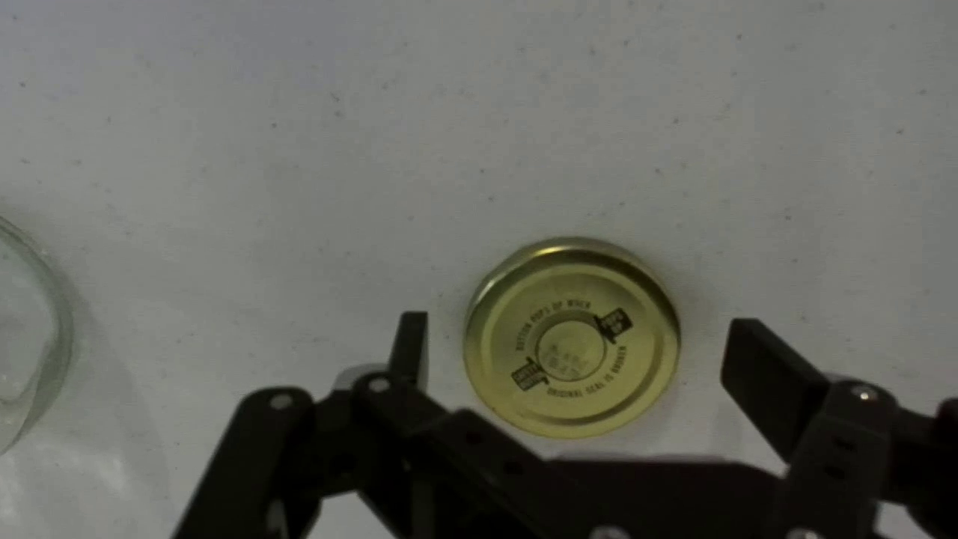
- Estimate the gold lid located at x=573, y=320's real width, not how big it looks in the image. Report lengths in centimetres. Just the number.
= 6.2
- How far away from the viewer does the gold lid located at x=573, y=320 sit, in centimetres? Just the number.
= 15.7
